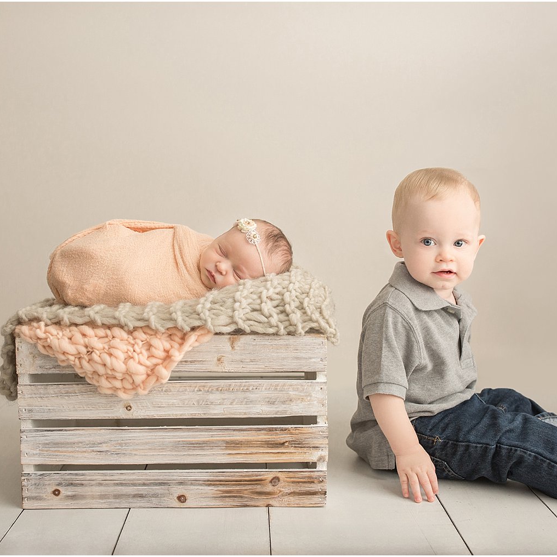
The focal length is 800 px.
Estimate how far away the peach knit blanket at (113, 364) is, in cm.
148.8
